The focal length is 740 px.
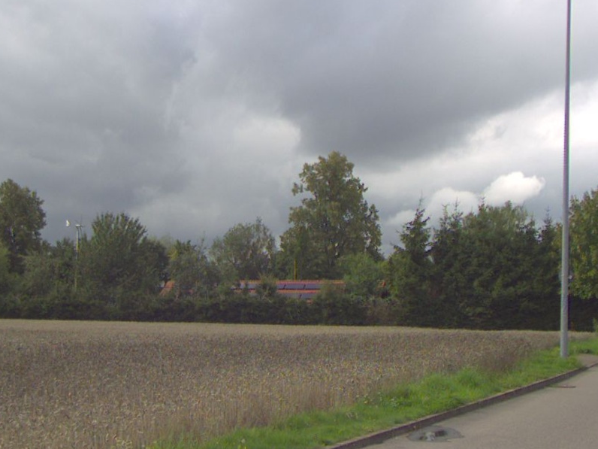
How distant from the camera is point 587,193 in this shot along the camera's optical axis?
162 ft

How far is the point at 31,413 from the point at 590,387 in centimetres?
1230

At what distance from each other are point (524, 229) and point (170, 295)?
27194mm

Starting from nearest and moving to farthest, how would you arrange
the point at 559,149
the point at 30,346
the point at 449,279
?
1. the point at 30,346
2. the point at 559,149
3. the point at 449,279

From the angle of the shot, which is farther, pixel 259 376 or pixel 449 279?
pixel 449 279

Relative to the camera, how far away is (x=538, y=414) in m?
11.6

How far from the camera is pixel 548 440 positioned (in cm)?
930

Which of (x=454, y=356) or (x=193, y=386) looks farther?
(x=454, y=356)

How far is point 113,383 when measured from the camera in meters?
10.4

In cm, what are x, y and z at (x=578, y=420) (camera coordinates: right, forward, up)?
(401, 1125, -276)

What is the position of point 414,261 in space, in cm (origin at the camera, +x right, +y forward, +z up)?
(799, 5453, -261)

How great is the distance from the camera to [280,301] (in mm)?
57476

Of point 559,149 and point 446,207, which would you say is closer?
point 559,149

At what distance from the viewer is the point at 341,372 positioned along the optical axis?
12718 mm

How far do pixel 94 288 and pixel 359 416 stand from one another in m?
59.8

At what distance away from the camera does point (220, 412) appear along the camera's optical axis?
955 centimetres

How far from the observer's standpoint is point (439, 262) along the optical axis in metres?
54.7

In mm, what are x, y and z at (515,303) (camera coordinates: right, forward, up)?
(14452, 52623, -5277)

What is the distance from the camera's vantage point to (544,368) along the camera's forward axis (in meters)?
19.4

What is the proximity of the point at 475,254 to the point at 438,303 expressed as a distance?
4.11 meters

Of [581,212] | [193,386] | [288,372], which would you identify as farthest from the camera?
[581,212]

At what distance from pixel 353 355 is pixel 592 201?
38.7 meters

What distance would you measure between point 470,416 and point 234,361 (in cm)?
402
